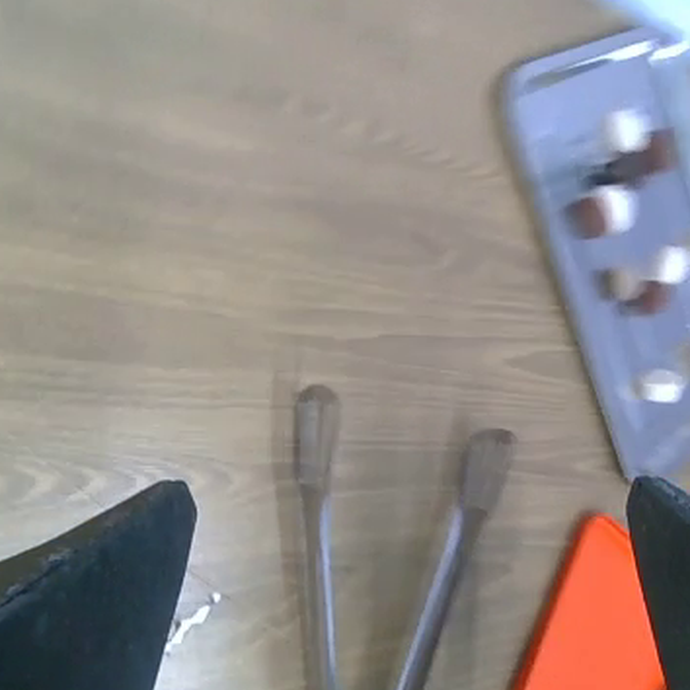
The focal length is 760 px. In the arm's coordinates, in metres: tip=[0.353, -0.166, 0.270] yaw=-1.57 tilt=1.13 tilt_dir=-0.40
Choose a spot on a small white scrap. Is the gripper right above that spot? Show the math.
Small white scrap: at (199, 614)
Where the gripper would land: (57, 491)
Error right in the picture ~ 0.072 m
Error up in the picture ~ -0.064 m
Picture right, in the arm's axes = (cos(yaw), sin(yaw)) = (cos(-1.57), sin(-1.57)) = (0.001, -1.000)
Picture up, in the arm's axes = (-sin(yaw), cos(yaw)) = (1.000, 0.001)
Move = error right * picture right + error up * picture up = 0.072 * (0.001, -1.000) + (-0.064) * (1.000, 0.001) = (-0.064, -0.072) m
New position = tip + move = (0.353, -0.166) + (-0.064, -0.072) = (0.289, -0.238) m
Length of the move = sqrt((-0.064)**2 + (-0.072)**2) = 0.096 m
Lined up (within 0.02 m)? 0.096 >= 0.02, so no
